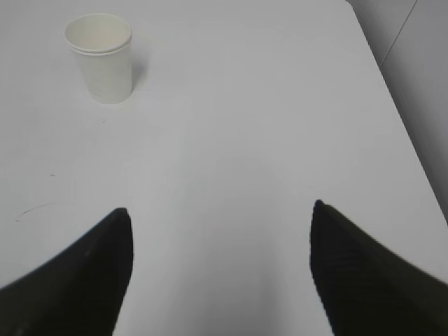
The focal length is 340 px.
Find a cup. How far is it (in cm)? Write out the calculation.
Position in the image: (99, 38)
Edge pixels: (97, 13), (98, 101)
Span in pixels = √((98 - 97)² + (101 - 13)²) = 88 px
Physical span ≈ 10.4 cm
Distance from the camera = focal length · physical span / span in pixels = 340 · 10.4 / 88 = 40.2 cm
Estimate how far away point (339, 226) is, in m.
0.101
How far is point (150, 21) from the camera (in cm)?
56.3
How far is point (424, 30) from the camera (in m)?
0.465
